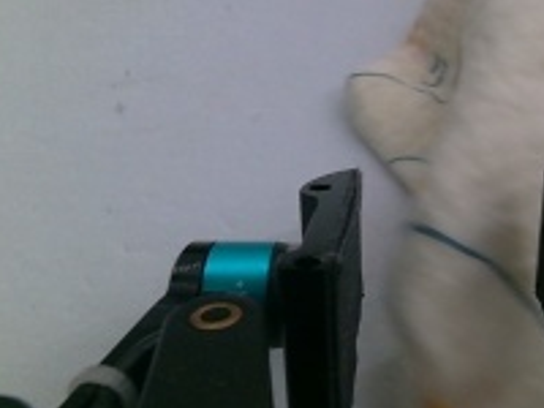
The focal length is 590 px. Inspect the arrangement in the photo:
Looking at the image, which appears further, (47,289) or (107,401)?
(47,289)

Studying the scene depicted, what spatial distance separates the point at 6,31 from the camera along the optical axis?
17.3 centimetres

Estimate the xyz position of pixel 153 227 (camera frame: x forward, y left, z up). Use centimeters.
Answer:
(13.7, 2.5, -0.5)

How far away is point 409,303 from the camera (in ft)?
0.327

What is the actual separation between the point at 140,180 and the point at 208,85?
0.033m

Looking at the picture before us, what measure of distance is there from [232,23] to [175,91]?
0.099ft

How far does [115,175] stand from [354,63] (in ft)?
0.227

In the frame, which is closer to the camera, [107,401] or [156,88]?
[107,401]

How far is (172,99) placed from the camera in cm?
15.8

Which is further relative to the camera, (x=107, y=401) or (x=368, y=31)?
(x=368, y=31)

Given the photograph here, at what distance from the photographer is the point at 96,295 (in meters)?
0.129

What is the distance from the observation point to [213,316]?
73 millimetres

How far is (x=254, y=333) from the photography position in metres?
0.068

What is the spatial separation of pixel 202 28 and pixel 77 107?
0.041m

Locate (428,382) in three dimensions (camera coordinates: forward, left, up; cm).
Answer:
(9.3, -2.5, -2.9)

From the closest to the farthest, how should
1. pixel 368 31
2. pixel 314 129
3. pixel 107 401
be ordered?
1. pixel 107 401
2. pixel 314 129
3. pixel 368 31

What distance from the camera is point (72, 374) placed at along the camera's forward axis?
0.394 feet

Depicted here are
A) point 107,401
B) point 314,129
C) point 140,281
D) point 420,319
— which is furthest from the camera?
point 314,129

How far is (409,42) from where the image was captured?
0.166 meters

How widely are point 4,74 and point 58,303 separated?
68 mm

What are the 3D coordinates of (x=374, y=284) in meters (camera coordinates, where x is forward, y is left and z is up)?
(0.109, -0.019, -0.015)

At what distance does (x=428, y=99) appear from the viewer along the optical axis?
146 millimetres

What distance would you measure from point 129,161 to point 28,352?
0.047 meters
